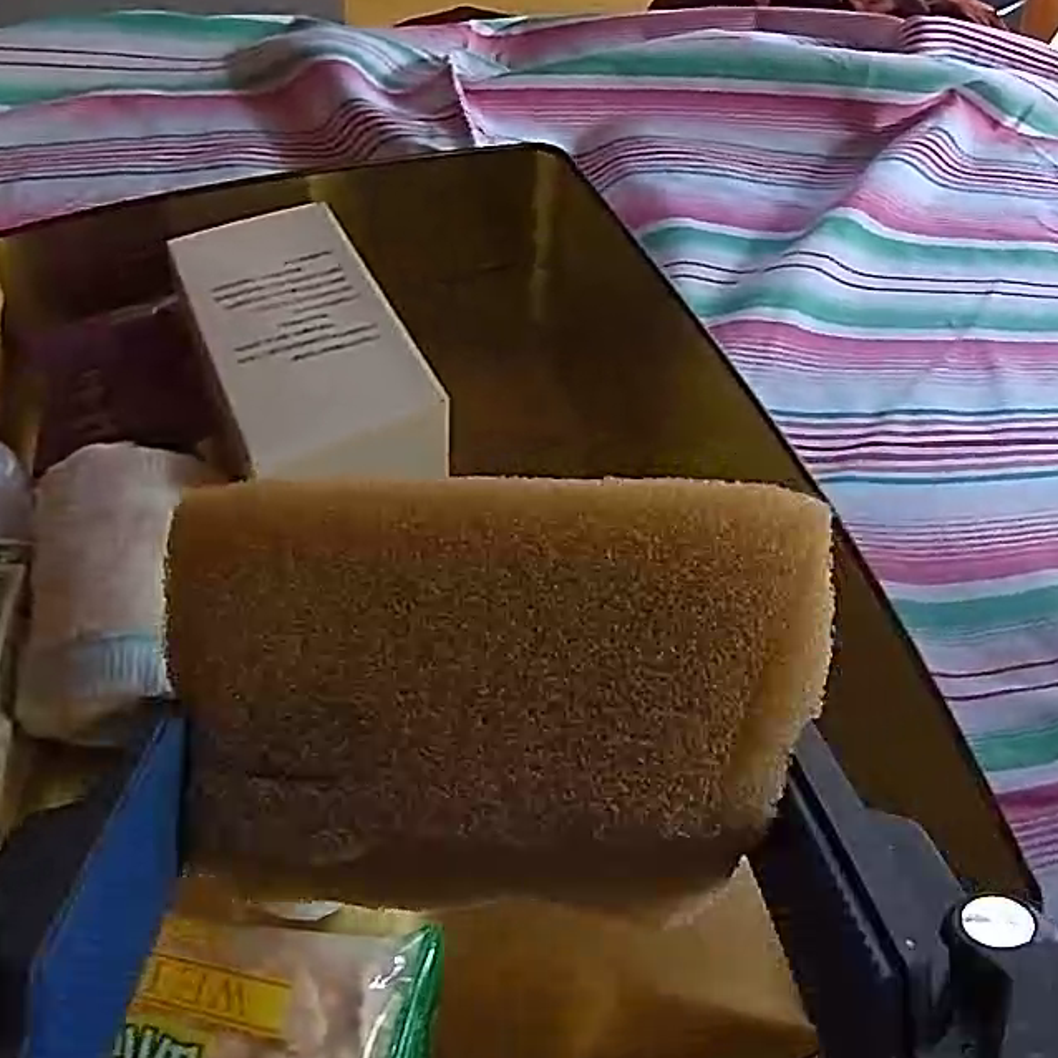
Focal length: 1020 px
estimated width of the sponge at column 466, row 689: 44 millimeters.
